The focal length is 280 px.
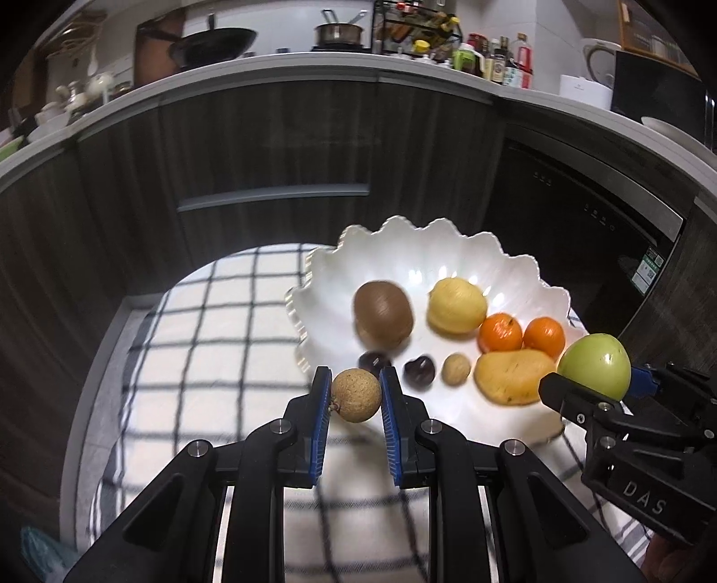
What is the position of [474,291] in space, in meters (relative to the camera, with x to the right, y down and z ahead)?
(0.115, -0.013, 0.248)

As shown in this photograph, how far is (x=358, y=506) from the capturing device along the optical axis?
0.159m

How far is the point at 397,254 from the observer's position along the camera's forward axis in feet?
1.068

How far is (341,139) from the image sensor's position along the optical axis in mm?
643

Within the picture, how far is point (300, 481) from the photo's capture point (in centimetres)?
6.1

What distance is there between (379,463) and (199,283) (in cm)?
30.4

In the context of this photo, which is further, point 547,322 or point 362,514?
point 547,322

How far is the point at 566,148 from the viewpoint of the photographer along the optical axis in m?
0.416

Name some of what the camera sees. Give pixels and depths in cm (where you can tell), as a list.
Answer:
- white scalloped bowl [402,250]: 32.7 cm
- small longan [455,367]: 22.0 cm
- kiwi [385,315]: 23.2 cm
- mango [512,376]: 19.9 cm
- counter [314,63]
- lemon [455,306]: 24.5 cm

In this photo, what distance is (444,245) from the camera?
33.1cm

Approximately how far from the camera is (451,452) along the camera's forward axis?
0.207ft

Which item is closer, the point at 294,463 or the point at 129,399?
the point at 294,463

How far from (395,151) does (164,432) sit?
791mm

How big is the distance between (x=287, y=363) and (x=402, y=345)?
0.111 m

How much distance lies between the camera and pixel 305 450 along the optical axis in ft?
0.224

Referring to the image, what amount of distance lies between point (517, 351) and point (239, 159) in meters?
0.760

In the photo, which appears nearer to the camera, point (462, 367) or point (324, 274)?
point (462, 367)

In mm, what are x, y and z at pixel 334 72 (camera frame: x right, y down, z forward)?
(-52, -579, 504)
